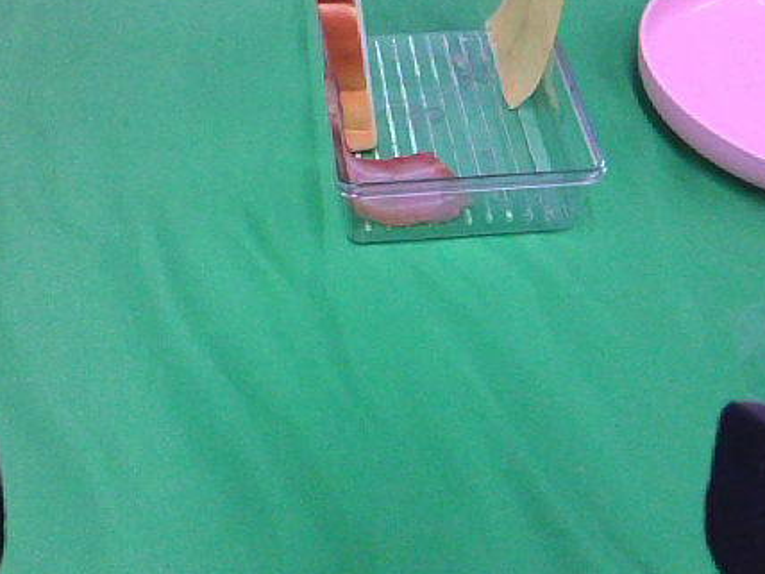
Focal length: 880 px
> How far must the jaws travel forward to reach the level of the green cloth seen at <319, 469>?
About 219 mm, forward only.
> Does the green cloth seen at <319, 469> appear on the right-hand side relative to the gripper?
No.
